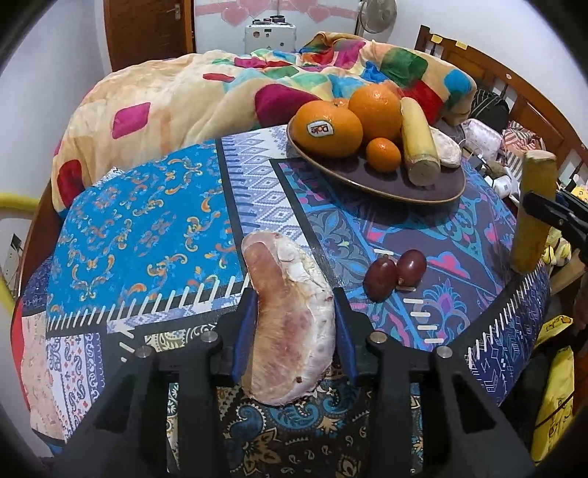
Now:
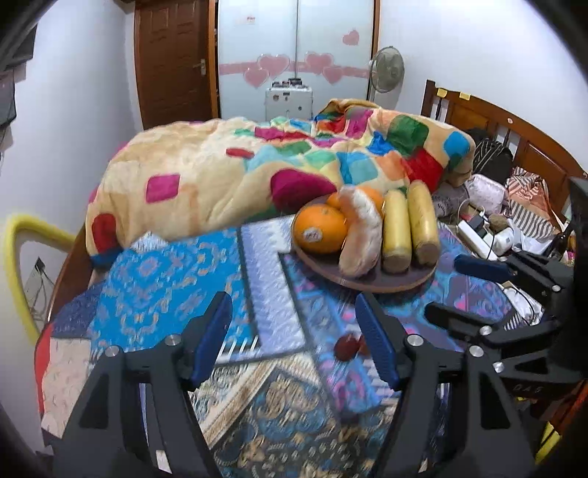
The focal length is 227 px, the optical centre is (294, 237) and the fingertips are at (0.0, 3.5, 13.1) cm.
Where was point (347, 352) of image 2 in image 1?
[382, 285]
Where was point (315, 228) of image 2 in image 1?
[323, 121]
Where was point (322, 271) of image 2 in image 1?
[334, 173]
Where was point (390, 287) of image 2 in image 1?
[420, 199]
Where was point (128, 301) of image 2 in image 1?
[82, 244]
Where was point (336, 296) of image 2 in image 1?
[355, 212]
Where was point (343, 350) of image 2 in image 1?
[377, 283]
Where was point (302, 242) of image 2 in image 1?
[304, 142]
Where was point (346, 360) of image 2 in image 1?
[381, 299]
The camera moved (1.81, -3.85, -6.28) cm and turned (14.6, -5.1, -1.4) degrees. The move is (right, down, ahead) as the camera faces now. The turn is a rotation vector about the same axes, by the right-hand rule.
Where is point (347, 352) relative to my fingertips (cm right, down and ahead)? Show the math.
In image 1: (382, 285)
Lens distortion: noticeable, but triangulation still works here
Without the rotation = (382, 285) rotated by (-14.6, 5.1, 1.4) degrees = (414, 357)
Shift in x = 414 - 347 = 67 px
Pixels from centre = 414 - 294 = 120 px
Depth = (focal length * move right - pixels from centre * move ahead) / shift = (227 * 1.81 - 120 * (-6.28)) / 67 = (410.87 - (-753.6)) / 67 = 1164.47 / 67 = 17.4 cm
Right of the camera ~ 4.5 cm
Down from the camera ~ 10.0 cm
From the fingertips = (right, down, depth) - fingertips = (4.5, 10.0, 17.4) - (0.0, 3.5, 13.1) = (4.5, 6.5, 4.3) cm
Between the fingers? no
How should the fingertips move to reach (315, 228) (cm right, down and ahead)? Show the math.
In image 1: (323, 121)
Lens distortion: too large to triangulate
Depth ~ 23.5 cm
Right of the camera = (x - centre x) * depth / focal length = (315 - 294) * 23.5 / 227 = 2.2 cm
Down from the camera = (y - centre y) * depth / focal length = (228 - 237) * 23.5 / 227 = -0.9 cm
From the fingertips = (right, down, depth) - fingertips = (2.2, -0.9, 23.5) - (0.0, 3.5, 13.1) = (2.2, -4.4, 10.4) cm
Between the fingers? no
